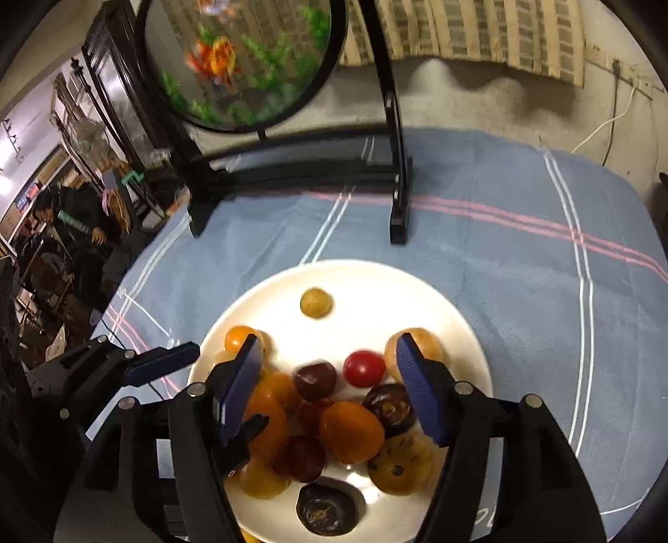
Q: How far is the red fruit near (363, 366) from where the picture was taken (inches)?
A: approx. 6.9in
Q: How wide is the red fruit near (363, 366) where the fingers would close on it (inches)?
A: approx. 1.2in
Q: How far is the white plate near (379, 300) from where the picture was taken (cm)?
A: approx. 21.8cm
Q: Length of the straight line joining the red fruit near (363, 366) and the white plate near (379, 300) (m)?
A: approx. 0.064m
